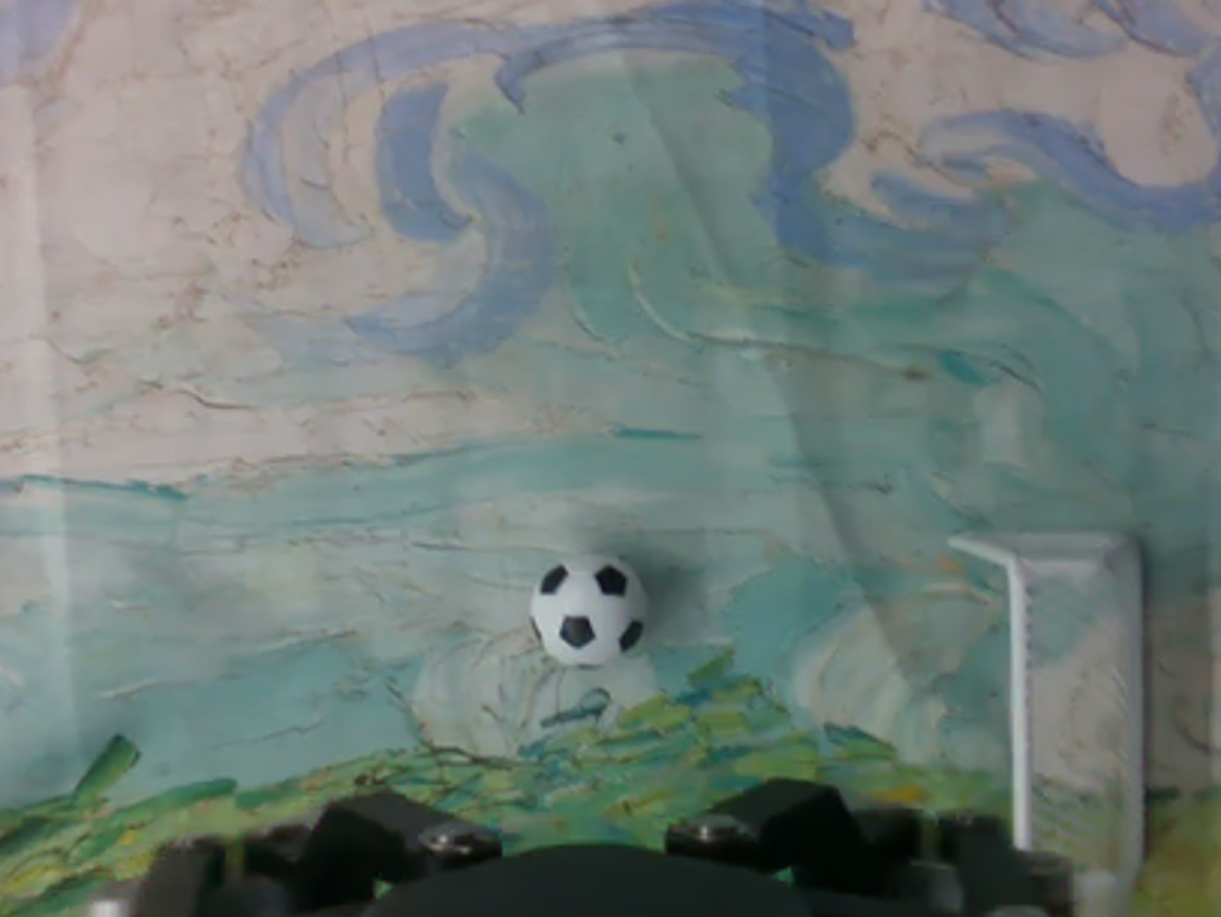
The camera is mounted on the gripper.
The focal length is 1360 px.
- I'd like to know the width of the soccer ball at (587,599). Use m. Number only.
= 0.032
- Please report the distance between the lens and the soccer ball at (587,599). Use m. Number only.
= 0.386
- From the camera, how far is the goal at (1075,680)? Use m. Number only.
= 0.423
